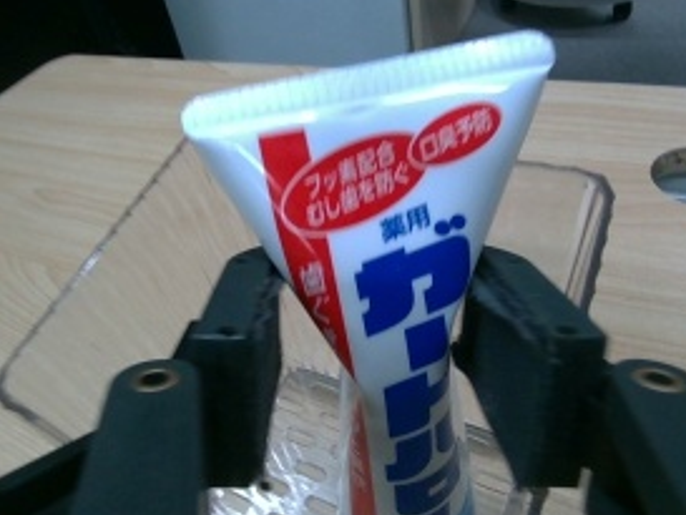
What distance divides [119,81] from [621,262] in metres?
0.421

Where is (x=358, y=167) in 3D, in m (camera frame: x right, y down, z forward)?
(0.002, -0.012, 0.073)

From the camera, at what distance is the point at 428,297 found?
8.3 centimetres

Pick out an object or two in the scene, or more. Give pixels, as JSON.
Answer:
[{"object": "clear plastic container", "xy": [564, 209]}]

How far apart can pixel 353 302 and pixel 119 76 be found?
472 millimetres

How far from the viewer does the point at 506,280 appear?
8.6 centimetres

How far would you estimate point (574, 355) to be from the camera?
0.070m

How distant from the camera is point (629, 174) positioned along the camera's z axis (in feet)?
0.931

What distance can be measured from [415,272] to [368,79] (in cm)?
2.8

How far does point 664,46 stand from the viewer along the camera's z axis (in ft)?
4.842

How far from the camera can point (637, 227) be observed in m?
0.258

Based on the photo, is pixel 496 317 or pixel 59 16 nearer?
pixel 496 317

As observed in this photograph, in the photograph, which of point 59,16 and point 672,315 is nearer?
point 672,315

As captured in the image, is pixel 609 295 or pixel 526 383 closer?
pixel 526 383

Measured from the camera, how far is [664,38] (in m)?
1.502

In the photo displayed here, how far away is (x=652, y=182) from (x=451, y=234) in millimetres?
244

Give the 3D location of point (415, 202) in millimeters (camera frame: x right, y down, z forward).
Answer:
(10, -8, 77)

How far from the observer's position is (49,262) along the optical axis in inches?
12.18
